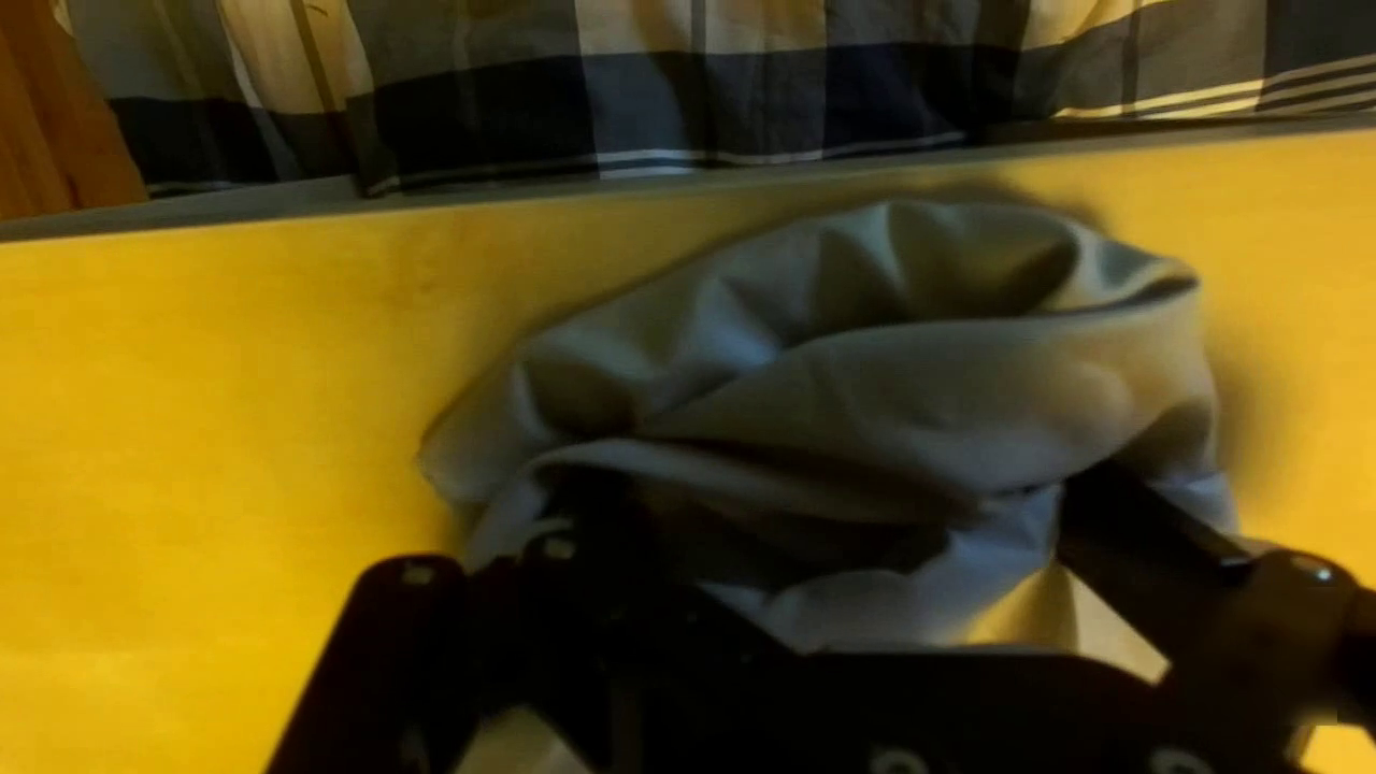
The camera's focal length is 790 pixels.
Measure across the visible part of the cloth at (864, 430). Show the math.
Physical size ≈ 14.0 cm
Edges: (442, 494), (1210, 379)
Size in the image = sqrt((1210 - 442)^2 + (494 - 379)^2) = 777 px
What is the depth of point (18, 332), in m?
0.16
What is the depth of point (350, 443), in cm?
16.3
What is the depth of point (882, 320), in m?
0.14
